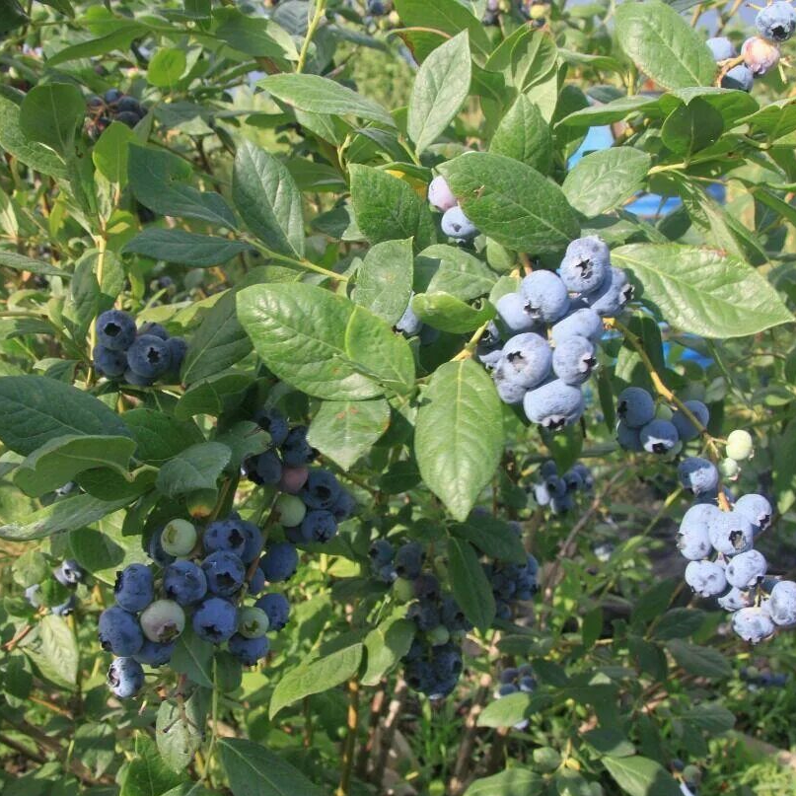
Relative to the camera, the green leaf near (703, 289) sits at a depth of 42.6 centimetres.
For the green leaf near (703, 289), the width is 2.7 centimetres.
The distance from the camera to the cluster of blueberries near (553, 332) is 41.5 centimetres.
